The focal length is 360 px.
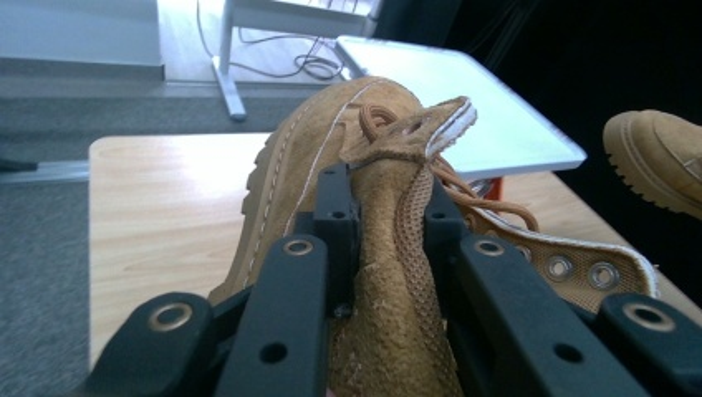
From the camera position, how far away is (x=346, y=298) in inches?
3.38

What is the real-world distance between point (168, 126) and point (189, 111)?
0.14m

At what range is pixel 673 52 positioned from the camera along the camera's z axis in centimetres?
117.9

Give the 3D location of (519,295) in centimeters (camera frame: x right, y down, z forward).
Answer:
(2.9, 1.7, 6.1)

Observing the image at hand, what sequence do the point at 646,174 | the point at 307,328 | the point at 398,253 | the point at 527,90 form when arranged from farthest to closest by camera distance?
the point at 527,90, the point at 646,174, the point at 398,253, the point at 307,328

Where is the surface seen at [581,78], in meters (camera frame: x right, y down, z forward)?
(0.923, -0.479, 1.422)

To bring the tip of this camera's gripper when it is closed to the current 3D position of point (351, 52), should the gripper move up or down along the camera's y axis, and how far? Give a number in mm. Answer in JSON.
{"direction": "up", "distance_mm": 171}

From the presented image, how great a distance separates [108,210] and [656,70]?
1.62 m

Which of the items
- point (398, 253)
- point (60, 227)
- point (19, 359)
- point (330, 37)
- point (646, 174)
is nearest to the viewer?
point (398, 253)

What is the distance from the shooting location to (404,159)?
3.93 inches

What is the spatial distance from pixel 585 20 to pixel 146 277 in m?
1.69

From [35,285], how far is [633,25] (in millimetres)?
1978

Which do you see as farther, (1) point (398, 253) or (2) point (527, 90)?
(2) point (527, 90)

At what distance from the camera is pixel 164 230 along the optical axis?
379 millimetres

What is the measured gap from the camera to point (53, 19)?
4.144 feet

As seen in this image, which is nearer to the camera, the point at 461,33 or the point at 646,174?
the point at 646,174

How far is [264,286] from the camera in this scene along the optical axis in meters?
0.07

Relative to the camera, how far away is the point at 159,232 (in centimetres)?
37.5

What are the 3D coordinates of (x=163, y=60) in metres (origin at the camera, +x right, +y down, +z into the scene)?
(-0.807, -0.596, 1.536)

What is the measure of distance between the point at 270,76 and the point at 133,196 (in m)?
1.64

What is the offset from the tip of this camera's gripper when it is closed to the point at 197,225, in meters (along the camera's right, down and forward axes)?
(-0.174, 0.035, 0.289)

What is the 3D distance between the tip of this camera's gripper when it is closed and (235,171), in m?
0.40

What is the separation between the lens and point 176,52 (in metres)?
1.76

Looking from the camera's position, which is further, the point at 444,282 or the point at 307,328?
the point at 444,282

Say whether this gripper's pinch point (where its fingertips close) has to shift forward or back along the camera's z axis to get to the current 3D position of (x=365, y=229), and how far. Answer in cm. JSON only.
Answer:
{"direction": "back", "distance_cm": 1.7}

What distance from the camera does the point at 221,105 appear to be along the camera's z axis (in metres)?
1.59

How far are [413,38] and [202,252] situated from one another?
1.86m
